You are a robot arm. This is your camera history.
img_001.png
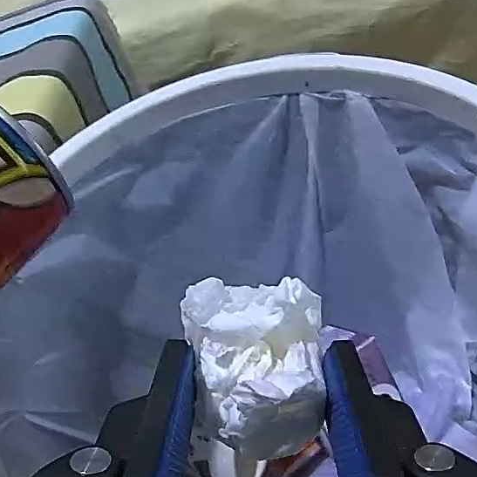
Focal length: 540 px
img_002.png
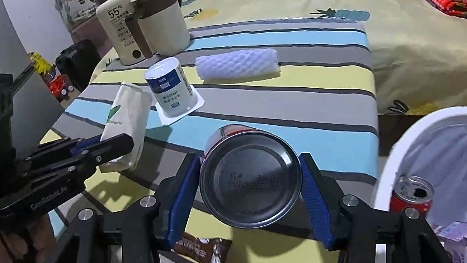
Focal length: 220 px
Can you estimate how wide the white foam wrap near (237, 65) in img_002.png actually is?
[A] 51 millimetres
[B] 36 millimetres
B
